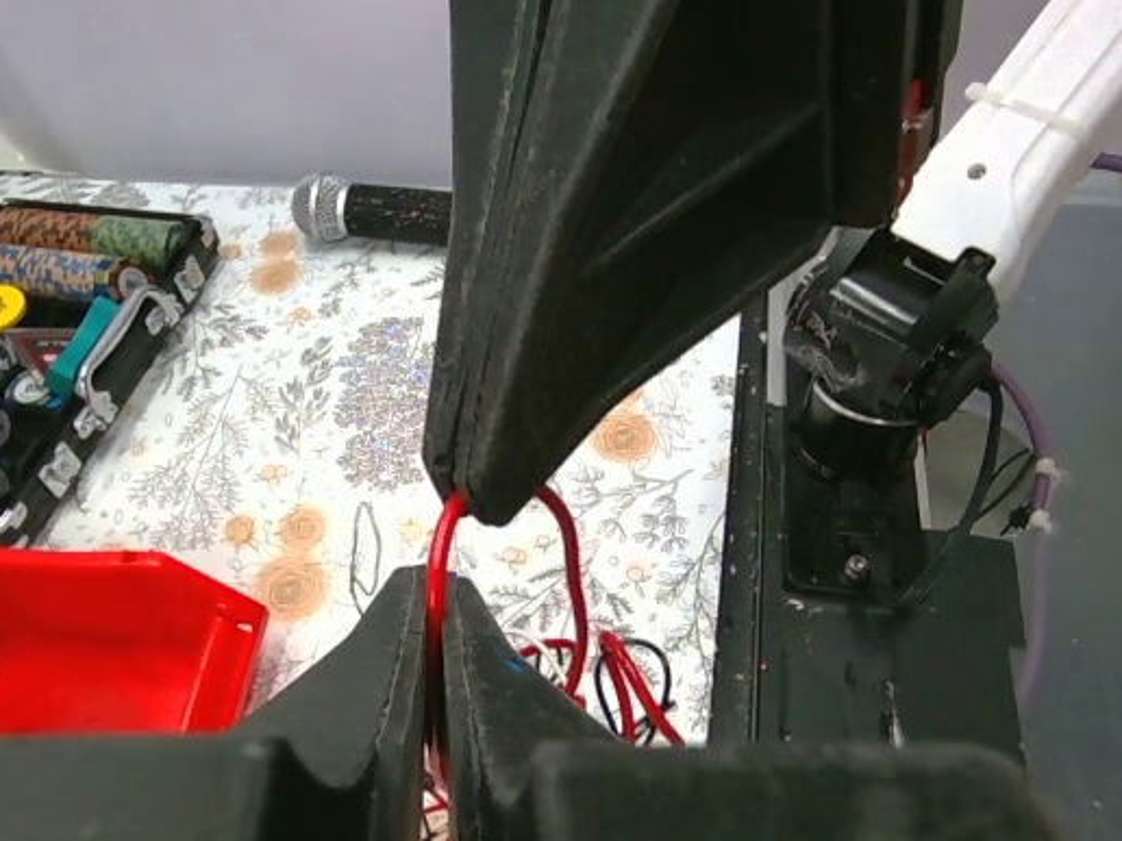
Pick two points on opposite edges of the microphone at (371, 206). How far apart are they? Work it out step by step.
Actual size ≈ 4.0 cm
Edge pixels: (370, 240), (372, 185)
Size in the image = √((372 - 370)² + (240 - 185)²) = 55 px
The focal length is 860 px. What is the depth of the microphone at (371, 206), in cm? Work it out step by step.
Distance from the camera = focal length × actual size / size in the image = 860 × 4.0 / 55 = 62.5 cm
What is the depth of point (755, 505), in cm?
48.7
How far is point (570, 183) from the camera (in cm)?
11.1
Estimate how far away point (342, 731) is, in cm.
8.0
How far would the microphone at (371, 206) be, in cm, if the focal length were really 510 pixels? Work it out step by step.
Distance from the camera = focal length × actual size / size in the image = 510 × 4.0 / 55 = 37.1 cm
